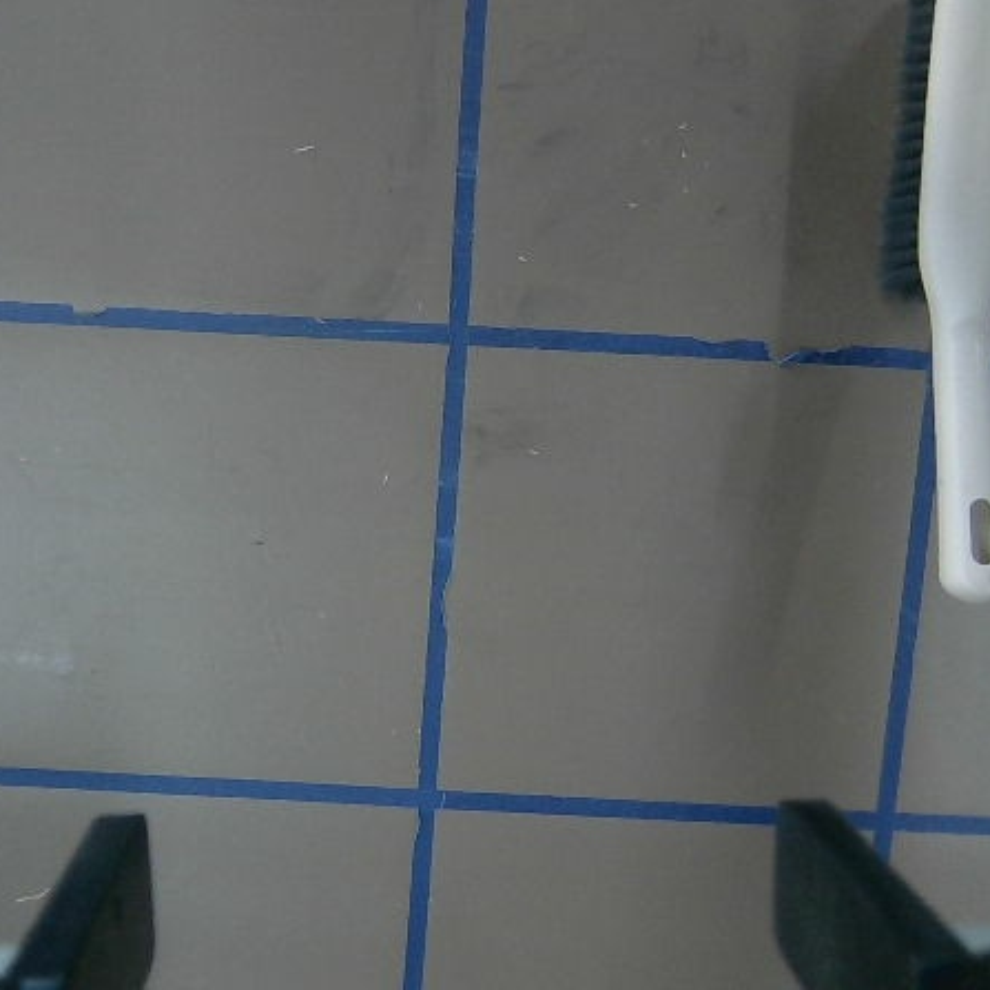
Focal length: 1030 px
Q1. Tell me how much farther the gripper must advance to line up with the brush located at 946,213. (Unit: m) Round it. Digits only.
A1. 0.30

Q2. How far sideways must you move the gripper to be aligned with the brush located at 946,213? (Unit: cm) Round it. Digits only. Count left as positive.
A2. -23

